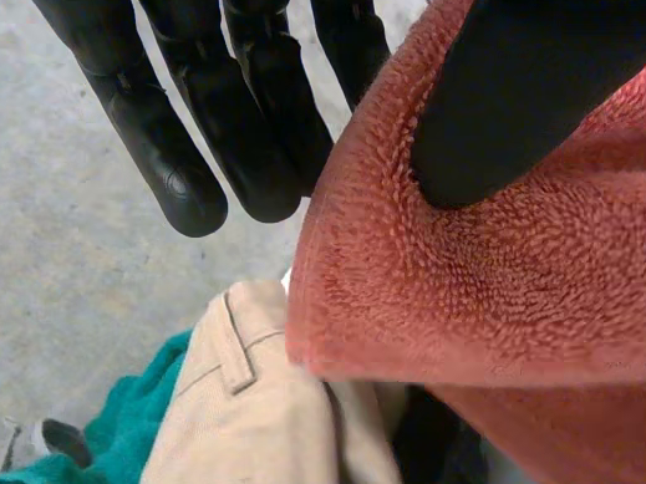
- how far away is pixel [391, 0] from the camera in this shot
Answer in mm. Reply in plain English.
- The camera is separated from pixel [391, 0] by 663 millimeters.
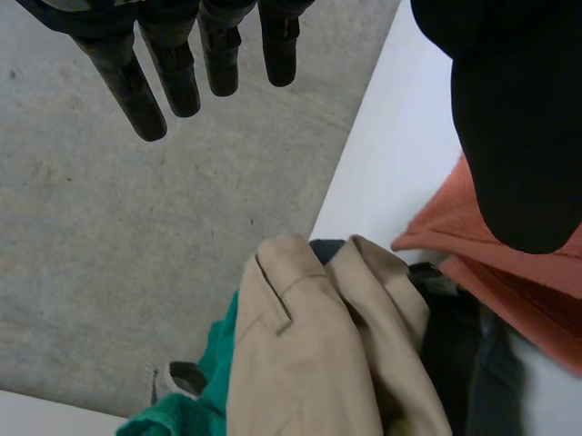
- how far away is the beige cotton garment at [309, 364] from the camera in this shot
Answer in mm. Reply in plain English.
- The camera is separated from the beige cotton garment at [309, 364] by 163 millimeters.
